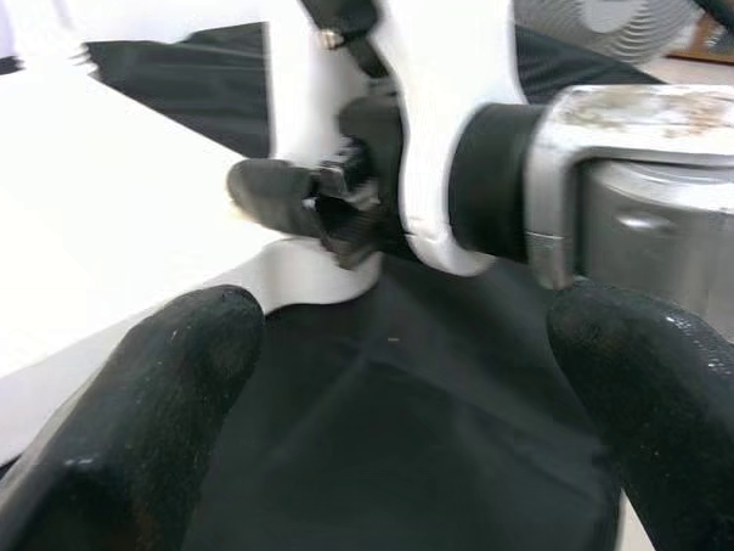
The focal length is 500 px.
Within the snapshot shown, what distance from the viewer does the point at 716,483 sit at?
0.061 m

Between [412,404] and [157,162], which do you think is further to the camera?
[157,162]

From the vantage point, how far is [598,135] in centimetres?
10.9

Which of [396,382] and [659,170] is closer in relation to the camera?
[659,170]

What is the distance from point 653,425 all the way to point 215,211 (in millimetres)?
189

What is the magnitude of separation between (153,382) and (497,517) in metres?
0.123

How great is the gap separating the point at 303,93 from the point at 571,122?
0.311 feet

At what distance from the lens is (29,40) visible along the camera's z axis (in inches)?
14.72

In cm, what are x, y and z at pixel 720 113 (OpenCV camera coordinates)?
(7.4, -3.4, 10.3)

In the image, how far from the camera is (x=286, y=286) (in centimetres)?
21.2

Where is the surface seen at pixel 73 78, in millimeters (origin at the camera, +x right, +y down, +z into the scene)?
(-224, -150, 372)

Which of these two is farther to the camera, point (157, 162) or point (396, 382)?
point (157, 162)

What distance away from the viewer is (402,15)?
120 millimetres

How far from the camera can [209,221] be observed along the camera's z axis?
0.211 metres

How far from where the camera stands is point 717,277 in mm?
102

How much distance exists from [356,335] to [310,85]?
10.1 centimetres

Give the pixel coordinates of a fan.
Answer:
(602, 7)

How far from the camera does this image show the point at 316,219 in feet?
0.522
